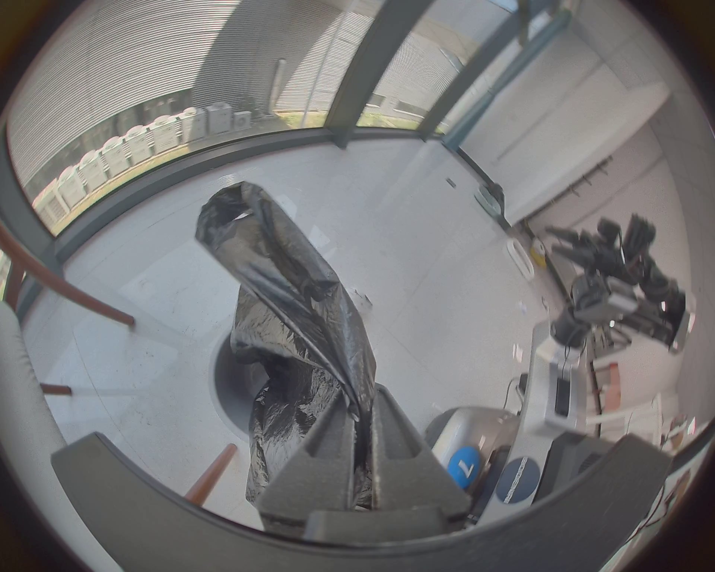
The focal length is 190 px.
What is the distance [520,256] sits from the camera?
65.18 inches

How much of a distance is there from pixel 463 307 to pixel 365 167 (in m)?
0.95

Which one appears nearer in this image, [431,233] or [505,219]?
[431,233]

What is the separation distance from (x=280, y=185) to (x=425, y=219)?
0.80 metres

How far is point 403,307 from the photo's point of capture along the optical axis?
72.3 centimetres

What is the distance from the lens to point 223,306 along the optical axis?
1.521ft

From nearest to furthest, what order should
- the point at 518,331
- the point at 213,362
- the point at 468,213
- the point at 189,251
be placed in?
the point at 213,362
the point at 189,251
the point at 518,331
the point at 468,213

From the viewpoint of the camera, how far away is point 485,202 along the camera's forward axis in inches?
67.48

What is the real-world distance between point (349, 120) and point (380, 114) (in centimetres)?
59.3

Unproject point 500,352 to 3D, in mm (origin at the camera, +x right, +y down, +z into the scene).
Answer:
(810, 368, 905)

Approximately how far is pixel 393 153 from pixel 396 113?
1.580 ft

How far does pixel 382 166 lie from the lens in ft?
3.70

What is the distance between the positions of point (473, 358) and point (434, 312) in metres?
0.30

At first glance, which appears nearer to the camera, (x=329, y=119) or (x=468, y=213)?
(x=329, y=119)

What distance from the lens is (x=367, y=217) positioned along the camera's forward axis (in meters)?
0.85

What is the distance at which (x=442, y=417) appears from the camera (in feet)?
1.38

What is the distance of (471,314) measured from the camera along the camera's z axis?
2.946 feet

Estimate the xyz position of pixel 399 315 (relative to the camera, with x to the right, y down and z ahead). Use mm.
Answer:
(159, 107, 701)

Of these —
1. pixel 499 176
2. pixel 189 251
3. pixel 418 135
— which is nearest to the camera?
pixel 189 251

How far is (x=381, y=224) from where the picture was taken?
866 mm

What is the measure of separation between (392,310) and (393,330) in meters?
0.07

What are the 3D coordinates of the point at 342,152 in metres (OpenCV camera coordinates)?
(-0.086, -0.795, 1.004)
